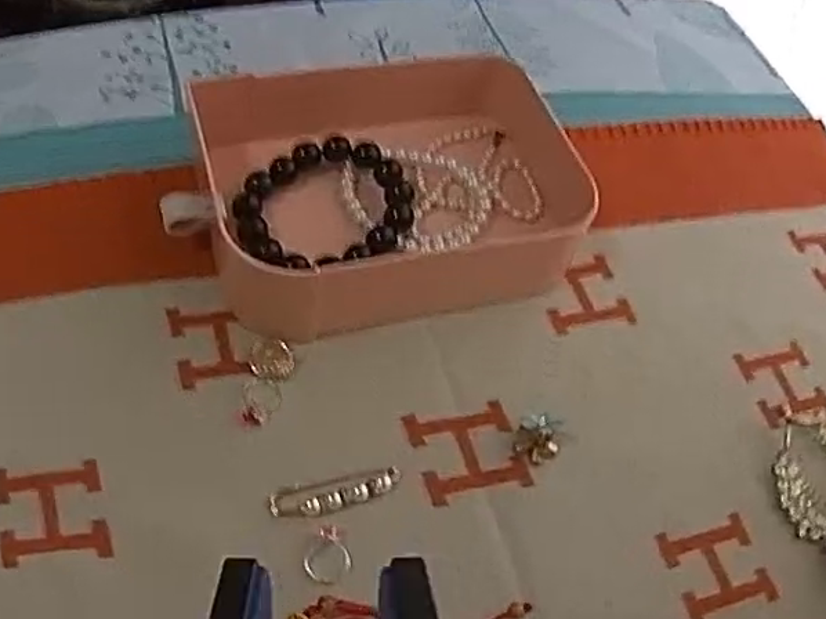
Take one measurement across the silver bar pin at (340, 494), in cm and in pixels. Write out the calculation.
Physical span ≈ 5.4 cm
Edge pixels: (268, 510), (397, 483)
Apparent span = √((397 − 268)² + (510 − 483)²) = 132 px
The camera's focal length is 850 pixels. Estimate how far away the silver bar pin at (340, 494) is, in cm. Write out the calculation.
Distance from the camera = focal length × physical span / apparent span = 850 × 5.4 / 132 = 34.8 cm
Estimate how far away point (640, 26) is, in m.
0.56
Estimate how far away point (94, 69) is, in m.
0.49
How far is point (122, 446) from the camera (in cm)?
34.8
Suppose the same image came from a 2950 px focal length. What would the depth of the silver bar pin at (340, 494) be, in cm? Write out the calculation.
Distance from the camera = focal length × physical span / apparent span = 2950 × 5.4 / 132 = 120.7 cm
